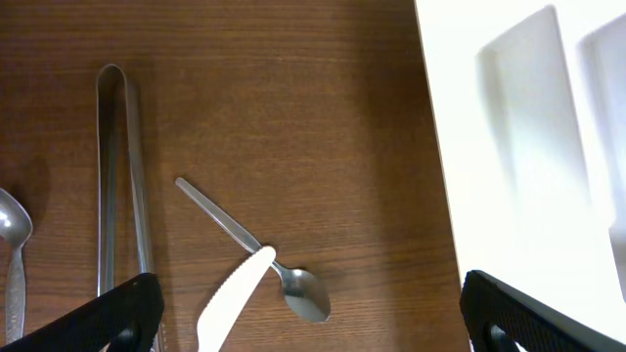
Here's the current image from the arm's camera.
Q1. What's the move from fingertips to the spoon at (x=305, y=293), per gripper axis?
A: left by 0.2 inches, down by 3.6 inches, forward by 3.4 inches
B: left by 0.2 inches, up by 3.6 inches, forward by 3.4 inches
A1. A: left by 0.2 inches, down by 3.6 inches, forward by 3.4 inches

Q2. Along the tool's pointing axis, how far past the tip is the white knife at (x=220, y=313)?
A: 2.3 inches
B: 4.6 inches
C: 3.3 inches
A2. C: 3.3 inches

Q3. From the wrist camera, does the white knife at (x=220, y=313) show up left or right of the gripper?
A: left
B: right
A3. A: left

Q4. Measure how far the white knife at (x=220, y=313) sits above or below the gripper's centerline in the wrist view.
A: up by 4.2 inches
B: down by 4.2 inches
A4. B: down by 4.2 inches

